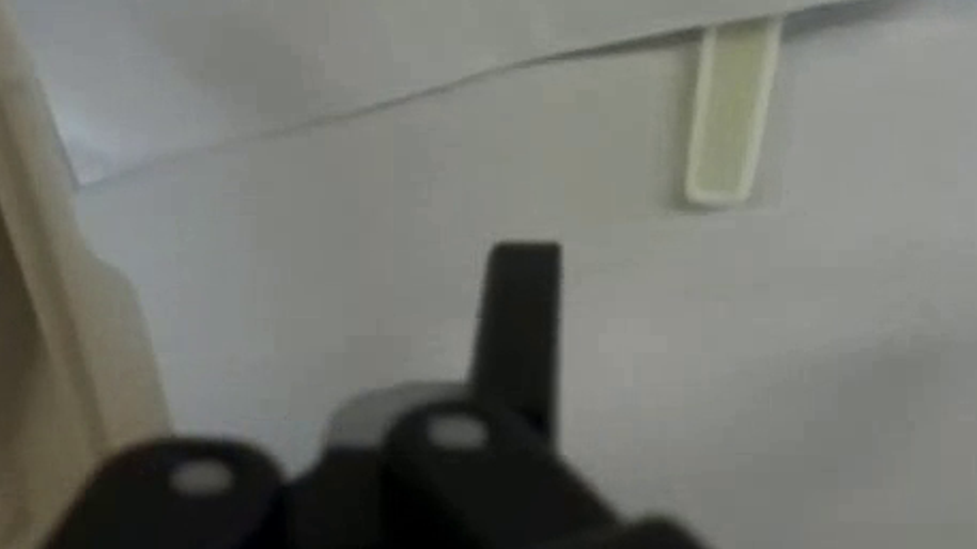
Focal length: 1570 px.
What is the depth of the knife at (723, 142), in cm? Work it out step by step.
Actual span ≈ 2.6 cm
Opposite edges: (714, 209), (740, 22)
Span in pixels = √((740 - 714)² + (209 - 22)²) = 189 px
Depth = focal length · actual span / span in pixels = 1570 · 2.6 / 189 = 21.6 cm
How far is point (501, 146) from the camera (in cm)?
21.0
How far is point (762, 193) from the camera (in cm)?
21.3
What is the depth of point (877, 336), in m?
0.22
